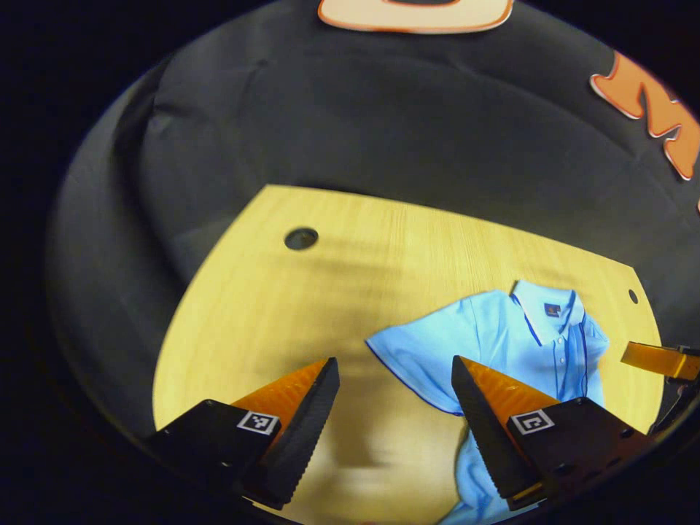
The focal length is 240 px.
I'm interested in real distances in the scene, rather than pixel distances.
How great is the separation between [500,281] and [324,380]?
31.7cm

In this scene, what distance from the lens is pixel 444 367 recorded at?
0.727 feet

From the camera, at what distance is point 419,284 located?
30.7 cm

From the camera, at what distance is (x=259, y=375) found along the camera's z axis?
225mm

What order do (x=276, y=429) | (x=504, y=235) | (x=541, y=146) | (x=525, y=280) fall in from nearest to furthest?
1. (x=276, y=429)
2. (x=541, y=146)
3. (x=525, y=280)
4. (x=504, y=235)

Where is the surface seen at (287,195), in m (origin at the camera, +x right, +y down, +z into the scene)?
(-0.130, -0.153, 0.444)

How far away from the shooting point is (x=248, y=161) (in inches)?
15.81

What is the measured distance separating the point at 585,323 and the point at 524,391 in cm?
32.1

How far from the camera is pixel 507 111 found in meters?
0.20

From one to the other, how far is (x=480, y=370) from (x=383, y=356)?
14.3 centimetres

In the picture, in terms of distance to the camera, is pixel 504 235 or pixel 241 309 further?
pixel 504 235

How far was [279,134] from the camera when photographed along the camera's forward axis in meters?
0.35

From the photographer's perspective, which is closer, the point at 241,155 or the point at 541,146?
the point at 541,146

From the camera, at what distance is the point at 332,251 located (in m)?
0.34

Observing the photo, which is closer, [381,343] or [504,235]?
[381,343]

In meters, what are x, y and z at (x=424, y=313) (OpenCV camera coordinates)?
(0.093, 0.073, 0.277)

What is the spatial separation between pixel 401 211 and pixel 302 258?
0.21 metres

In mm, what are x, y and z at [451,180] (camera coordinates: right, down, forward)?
(168, -164, 351)

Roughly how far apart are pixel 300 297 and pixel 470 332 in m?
0.22

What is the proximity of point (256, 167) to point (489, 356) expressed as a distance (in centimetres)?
54.4

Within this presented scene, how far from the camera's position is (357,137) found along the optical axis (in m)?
0.33

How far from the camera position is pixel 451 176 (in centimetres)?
34.5

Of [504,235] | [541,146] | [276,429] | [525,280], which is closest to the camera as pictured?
[276,429]
